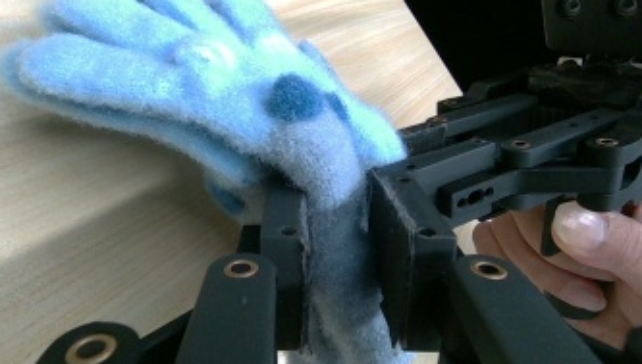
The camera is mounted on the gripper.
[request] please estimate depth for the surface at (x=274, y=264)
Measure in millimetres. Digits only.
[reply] 76
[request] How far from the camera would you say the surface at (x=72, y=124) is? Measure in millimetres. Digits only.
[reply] 115
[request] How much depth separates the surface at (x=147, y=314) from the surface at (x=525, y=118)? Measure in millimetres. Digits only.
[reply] 58
